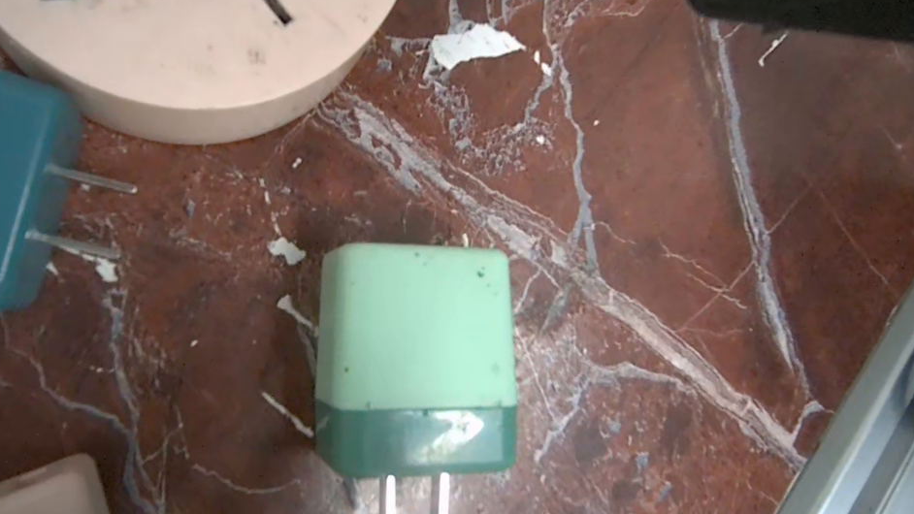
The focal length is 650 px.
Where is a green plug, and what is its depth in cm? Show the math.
Position in the image: (414, 359)
Edges: (314, 394), (518, 394)
Size in pixels = 518 − 314 = 204 px
Actual size ≈ 4.4 cm
Distance from the camera = focal length × actual size ÷ size in pixels = 650 × 4.4 ÷ 204 = 14.0 cm
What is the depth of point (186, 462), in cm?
14.6
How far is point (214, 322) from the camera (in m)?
0.15
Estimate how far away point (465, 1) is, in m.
0.18
